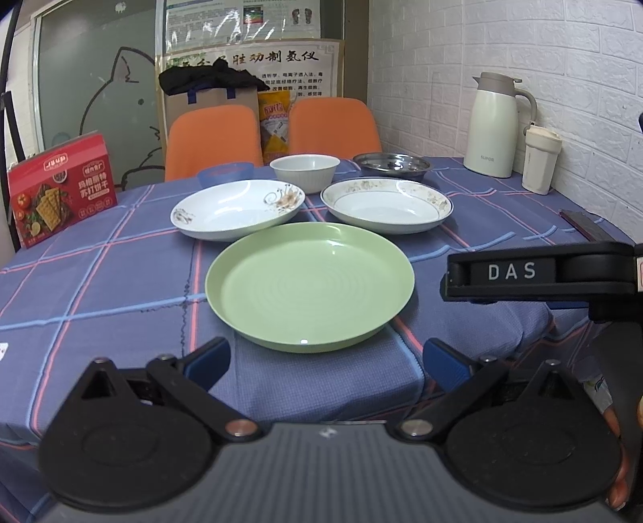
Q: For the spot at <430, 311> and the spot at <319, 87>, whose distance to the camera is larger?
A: spot at <319, 87>
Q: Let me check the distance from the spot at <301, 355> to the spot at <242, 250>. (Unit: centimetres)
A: 14.4
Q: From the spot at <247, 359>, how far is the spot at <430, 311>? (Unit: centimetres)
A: 14.9
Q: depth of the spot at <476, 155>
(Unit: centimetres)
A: 62.0
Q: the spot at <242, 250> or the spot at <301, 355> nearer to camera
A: spot at <301, 355>
